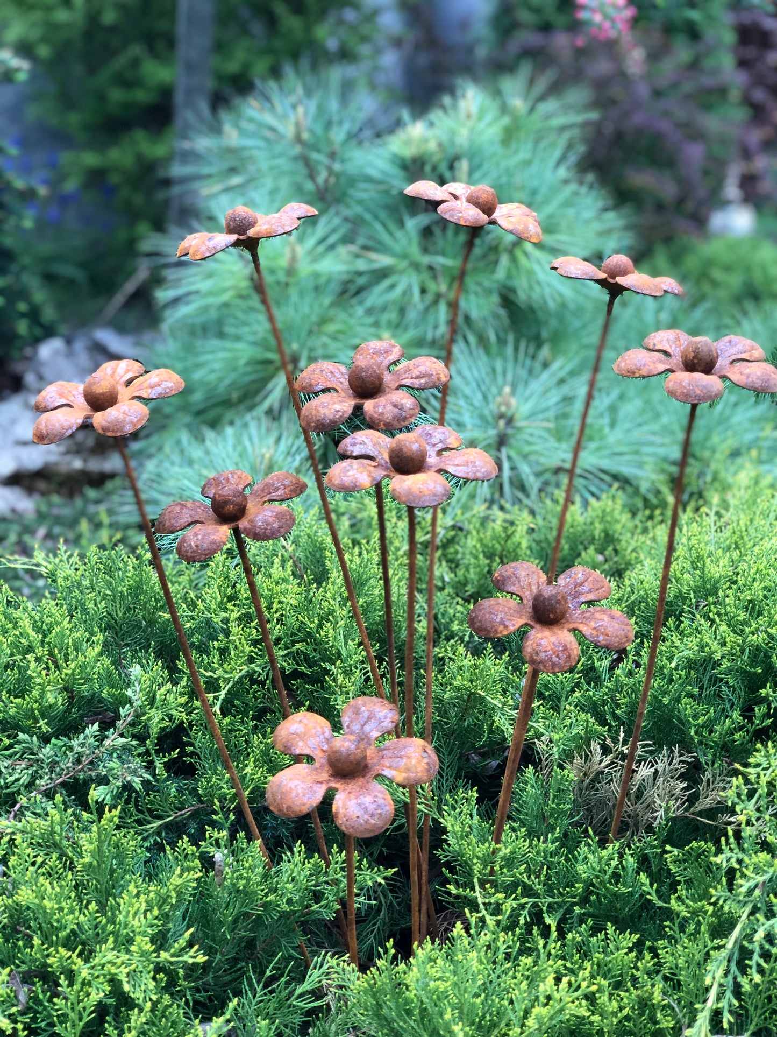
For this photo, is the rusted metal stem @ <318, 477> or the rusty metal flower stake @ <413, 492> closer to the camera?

The rusty metal flower stake

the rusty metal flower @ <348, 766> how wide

Approx. 4.2 inches

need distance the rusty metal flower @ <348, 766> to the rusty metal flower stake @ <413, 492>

Approx. 7.1 inches

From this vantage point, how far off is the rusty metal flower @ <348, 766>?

Approx. 34.7 inches

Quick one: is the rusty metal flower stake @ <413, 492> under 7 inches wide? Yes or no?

Yes

